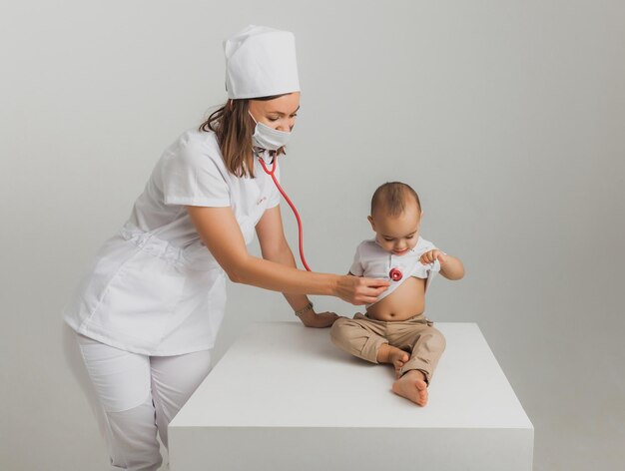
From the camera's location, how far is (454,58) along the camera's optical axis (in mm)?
3453

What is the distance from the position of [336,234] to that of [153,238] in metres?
1.64

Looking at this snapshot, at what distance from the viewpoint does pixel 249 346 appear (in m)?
2.17

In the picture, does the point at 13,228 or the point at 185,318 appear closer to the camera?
the point at 185,318

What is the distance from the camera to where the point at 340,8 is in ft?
11.3

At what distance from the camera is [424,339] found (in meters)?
1.97

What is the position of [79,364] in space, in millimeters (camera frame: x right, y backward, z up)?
(-545, -2031, -302)

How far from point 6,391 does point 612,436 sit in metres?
2.15

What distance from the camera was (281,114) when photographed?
6.36 feet

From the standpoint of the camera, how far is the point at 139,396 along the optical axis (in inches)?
79.1

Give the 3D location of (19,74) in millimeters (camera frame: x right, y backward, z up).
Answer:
(-1239, -3674, 682)

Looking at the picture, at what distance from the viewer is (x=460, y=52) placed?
3445 mm

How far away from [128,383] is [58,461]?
3.18 ft

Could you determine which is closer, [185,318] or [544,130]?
[185,318]

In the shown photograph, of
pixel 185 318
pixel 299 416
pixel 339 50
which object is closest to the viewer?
pixel 299 416

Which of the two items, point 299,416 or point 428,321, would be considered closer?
point 299,416

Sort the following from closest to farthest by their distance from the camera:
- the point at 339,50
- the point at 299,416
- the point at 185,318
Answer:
the point at 299,416 → the point at 185,318 → the point at 339,50

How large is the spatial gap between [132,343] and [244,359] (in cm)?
27

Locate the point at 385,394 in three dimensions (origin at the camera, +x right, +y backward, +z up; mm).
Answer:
(153, -1810, -332)

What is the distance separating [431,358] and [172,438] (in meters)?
0.60

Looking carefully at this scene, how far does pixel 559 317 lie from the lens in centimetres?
355

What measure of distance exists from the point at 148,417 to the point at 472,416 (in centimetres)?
79

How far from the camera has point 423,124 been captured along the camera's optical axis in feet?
11.5
